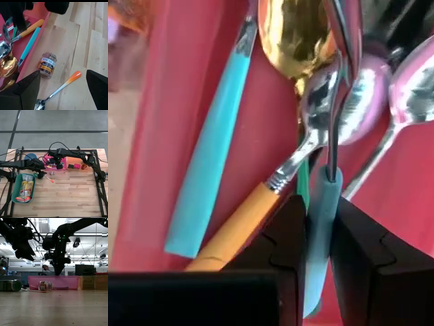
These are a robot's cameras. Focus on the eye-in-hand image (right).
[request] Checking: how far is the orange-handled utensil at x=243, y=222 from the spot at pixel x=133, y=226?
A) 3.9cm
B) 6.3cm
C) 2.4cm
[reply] B
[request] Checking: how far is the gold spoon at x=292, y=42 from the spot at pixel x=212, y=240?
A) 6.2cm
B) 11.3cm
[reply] B
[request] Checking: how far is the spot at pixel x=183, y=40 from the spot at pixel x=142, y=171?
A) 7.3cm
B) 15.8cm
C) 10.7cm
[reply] A
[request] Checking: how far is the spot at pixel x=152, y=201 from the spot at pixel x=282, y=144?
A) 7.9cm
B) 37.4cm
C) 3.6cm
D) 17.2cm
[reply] A
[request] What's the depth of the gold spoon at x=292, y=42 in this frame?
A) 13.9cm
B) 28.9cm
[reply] A
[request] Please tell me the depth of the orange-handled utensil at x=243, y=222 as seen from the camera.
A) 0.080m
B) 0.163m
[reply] B
